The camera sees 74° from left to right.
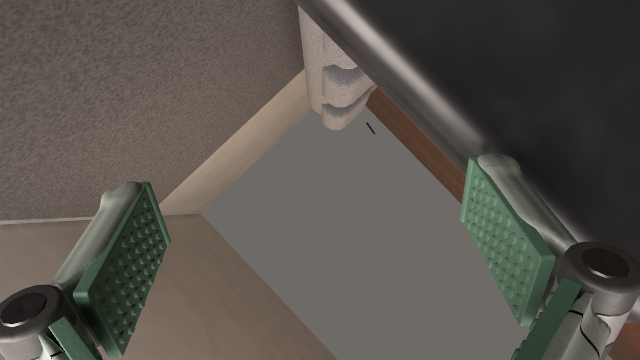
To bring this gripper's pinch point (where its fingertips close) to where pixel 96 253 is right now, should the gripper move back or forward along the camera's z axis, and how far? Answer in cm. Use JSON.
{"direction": "back", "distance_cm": 3.4}

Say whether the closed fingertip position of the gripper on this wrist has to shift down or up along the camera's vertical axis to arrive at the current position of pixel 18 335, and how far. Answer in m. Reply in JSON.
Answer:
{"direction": "down", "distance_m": 0.025}

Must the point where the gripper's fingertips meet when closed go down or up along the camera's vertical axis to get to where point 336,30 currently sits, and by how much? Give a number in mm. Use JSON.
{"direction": "up", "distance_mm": 60}

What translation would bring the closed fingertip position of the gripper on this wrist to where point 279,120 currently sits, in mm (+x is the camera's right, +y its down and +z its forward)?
(-532, -791, 5485)

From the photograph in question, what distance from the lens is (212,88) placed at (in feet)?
9.377

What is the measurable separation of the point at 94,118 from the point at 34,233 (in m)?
1.079

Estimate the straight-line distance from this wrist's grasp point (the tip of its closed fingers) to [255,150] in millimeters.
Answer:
5903

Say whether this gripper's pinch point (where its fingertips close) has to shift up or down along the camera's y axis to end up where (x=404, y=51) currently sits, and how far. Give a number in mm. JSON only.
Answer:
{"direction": "up", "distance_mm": 50}

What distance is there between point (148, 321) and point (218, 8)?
6.898 ft

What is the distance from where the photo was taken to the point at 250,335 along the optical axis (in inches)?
168.42

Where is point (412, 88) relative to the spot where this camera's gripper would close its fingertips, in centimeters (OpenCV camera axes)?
(3.4, -3.8, 1.1)

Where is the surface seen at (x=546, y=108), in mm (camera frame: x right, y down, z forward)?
(76, -24, 143)

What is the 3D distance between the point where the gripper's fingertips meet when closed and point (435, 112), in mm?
53

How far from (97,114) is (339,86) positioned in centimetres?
118.2

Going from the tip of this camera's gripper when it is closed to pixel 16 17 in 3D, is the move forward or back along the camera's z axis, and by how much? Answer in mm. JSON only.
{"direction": "forward", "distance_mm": 1182}

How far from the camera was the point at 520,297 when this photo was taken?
0.104 m

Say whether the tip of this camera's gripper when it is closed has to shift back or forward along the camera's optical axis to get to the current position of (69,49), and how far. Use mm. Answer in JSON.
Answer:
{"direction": "forward", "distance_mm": 1456}

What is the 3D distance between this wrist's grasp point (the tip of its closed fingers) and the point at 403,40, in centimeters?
6.2

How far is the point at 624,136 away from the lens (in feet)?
0.468

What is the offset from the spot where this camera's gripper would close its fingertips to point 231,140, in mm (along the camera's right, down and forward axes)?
(-964, -437, 4519)
